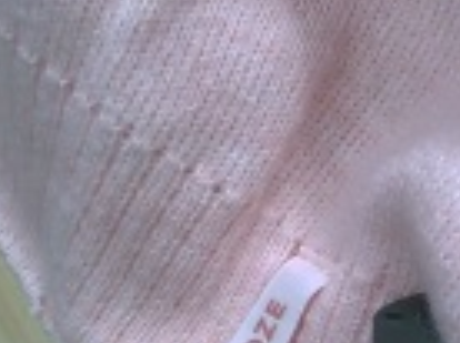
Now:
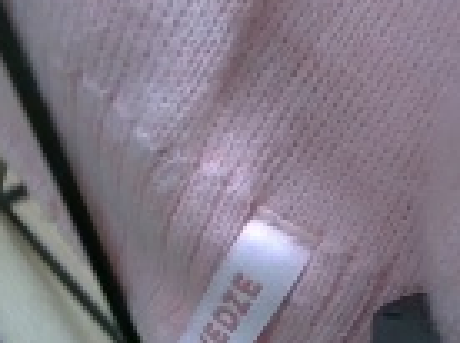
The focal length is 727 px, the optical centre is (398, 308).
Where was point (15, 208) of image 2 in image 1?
out of view
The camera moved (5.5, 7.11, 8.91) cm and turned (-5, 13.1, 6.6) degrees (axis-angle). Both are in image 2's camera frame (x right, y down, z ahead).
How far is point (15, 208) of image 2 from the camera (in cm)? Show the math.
Same point in image 1: out of view, so can't triangulate
Estimated depth ≈ 26.9 cm
